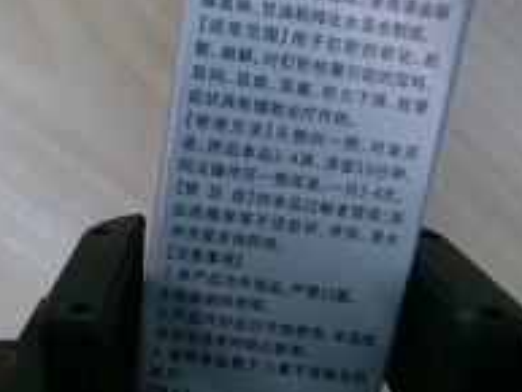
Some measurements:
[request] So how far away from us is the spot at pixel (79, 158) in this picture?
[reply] 15.9 cm.
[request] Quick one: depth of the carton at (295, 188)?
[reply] 7.9 cm.
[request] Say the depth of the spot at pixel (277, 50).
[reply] 7.6 cm.
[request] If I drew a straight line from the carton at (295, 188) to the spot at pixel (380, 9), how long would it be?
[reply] 2.5 cm.
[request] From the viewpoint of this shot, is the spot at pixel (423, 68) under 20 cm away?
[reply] Yep.
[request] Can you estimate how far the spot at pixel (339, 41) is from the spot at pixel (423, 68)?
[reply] 1.1 cm.
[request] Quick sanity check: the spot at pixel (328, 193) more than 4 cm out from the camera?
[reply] Yep.
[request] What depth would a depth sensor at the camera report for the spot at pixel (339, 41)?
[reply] 7.7 cm.
